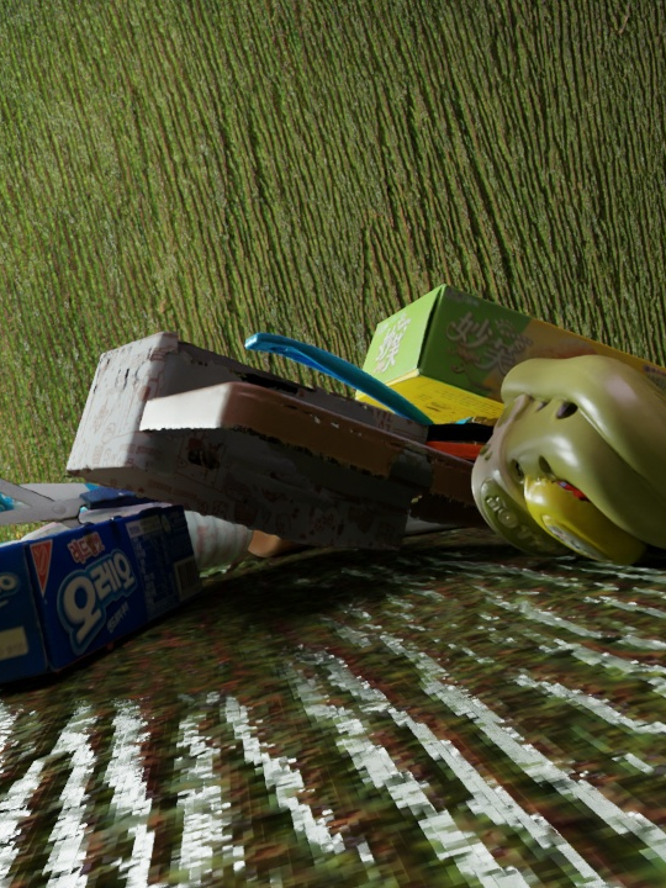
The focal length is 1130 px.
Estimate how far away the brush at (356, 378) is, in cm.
78.5
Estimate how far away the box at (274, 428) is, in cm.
60.6
